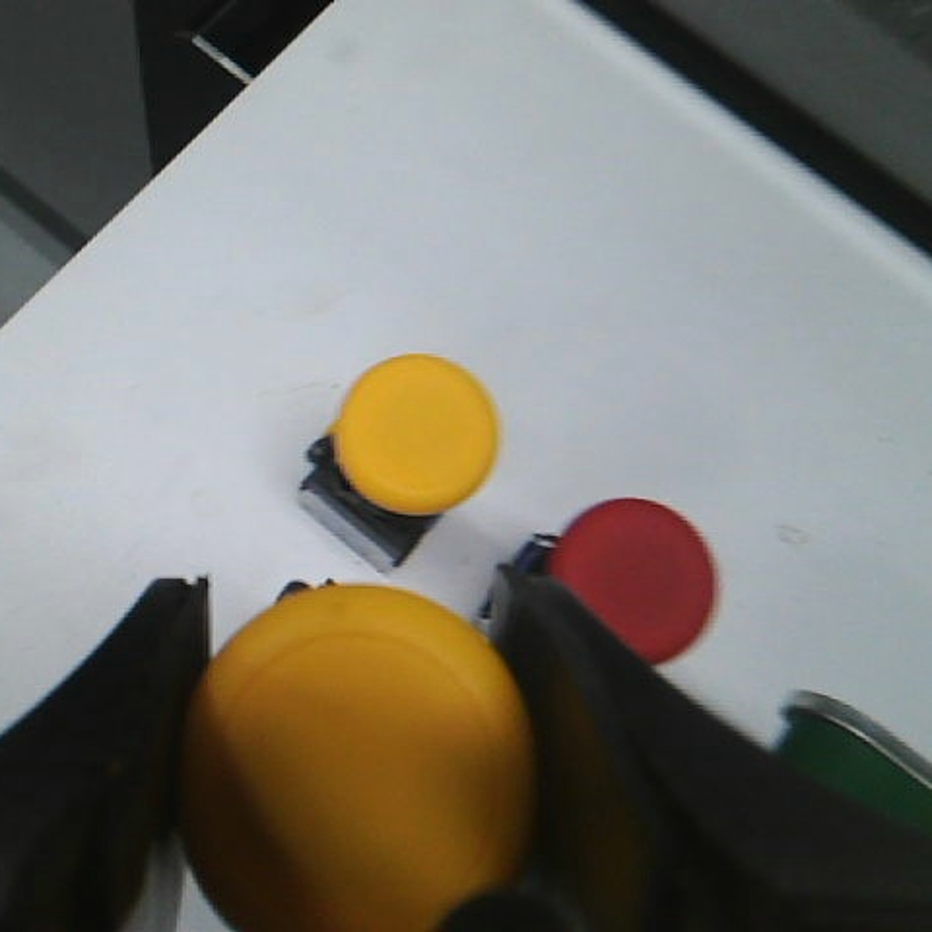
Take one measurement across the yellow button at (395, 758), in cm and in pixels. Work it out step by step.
Actual size ~ 3.7 cm
Edge pixels: (185, 758), (532, 758)
Apparent size = 532 - 185 = 347 px
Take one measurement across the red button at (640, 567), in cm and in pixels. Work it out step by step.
Actual size ~ 3.5 cm
Edge pixels: (582, 514), (704, 626)
Apparent size = sqrt((704 - 582)**2 + (626 - 514)**2) = 166 px
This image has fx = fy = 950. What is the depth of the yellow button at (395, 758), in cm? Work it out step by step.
Depth = focal length * actual size / apparent size = 950 * 3.7 / 347 = 10.1 cm
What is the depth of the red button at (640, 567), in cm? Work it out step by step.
Depth = focal length * actual size / apparent size = 950 * 3.5 / 166 = 20.0 cm
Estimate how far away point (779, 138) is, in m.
0.34
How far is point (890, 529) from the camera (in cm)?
30.3
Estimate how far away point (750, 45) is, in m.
0.33
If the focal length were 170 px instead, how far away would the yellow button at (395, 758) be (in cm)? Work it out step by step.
Depth = focal length * actual size / apparent size = 170 * 3.7 / 347 = 1.8 cm
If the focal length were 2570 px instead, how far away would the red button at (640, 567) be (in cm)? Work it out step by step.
Depth = focal length * actual size / apparent size = 2570 * 3.5 / 166 = 54.2 cm
